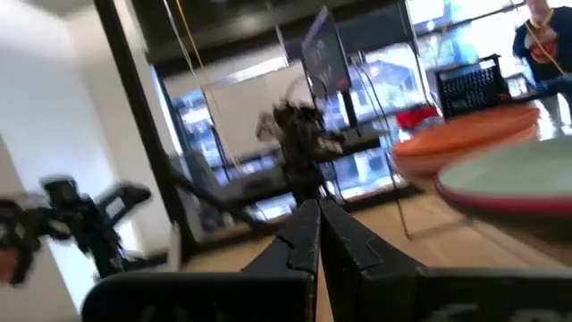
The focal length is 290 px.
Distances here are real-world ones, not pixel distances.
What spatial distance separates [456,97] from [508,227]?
2329 millimetres

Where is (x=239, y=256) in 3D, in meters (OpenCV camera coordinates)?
(-0.130, 0.236, 0.710)

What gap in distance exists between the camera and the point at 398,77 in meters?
3.500

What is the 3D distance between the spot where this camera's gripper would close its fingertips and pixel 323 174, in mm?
640

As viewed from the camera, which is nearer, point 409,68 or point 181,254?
point 181,254

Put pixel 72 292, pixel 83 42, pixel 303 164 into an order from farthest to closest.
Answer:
pixel 83 42, pixel 72 292, pixel 303 164

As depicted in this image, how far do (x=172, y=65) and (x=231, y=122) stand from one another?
3.516 feet

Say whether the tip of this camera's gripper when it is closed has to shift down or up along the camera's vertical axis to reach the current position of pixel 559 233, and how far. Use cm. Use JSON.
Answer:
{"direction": "down", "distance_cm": 3.0}

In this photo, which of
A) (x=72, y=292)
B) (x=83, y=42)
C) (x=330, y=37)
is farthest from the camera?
(x=83, y=42)

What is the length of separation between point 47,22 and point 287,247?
405.1cm

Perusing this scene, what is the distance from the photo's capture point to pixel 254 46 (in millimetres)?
3503

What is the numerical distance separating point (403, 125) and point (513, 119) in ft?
8.250

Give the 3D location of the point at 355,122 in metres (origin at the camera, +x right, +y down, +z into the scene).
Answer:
(0.331, -0.201, 1.518)

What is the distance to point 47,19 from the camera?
2.934 meters

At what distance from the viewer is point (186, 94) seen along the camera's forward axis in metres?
3.619

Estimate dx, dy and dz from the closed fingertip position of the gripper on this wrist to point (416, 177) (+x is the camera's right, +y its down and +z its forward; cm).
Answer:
(17.2, 0.6, 31.2)

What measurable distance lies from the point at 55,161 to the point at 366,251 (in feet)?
10.404

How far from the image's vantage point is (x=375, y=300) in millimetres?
52

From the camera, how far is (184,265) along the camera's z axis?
29.73 inches

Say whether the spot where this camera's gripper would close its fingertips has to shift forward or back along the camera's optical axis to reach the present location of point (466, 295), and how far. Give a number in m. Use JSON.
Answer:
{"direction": "back", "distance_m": 0.074}

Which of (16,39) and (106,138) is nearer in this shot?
(16,39)

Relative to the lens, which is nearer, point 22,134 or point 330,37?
point 330,37

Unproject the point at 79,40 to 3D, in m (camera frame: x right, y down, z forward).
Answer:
(-2.333, -1.315, 3.141)

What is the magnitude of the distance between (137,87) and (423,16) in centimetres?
372.3

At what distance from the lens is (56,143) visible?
2538mm

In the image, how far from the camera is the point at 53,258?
7.078 feet

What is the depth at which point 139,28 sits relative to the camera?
136.95 inches
